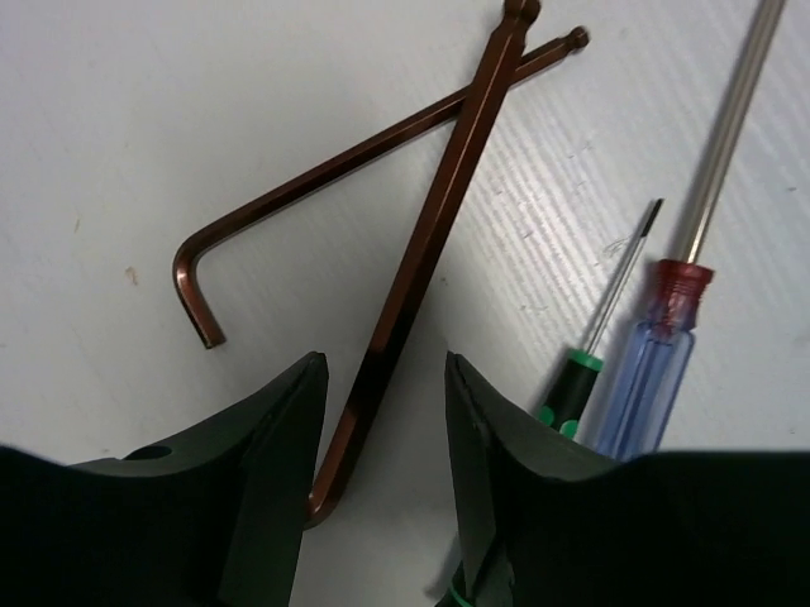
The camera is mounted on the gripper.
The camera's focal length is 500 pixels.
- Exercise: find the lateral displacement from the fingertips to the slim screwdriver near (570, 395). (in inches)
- right by 2.2 inches
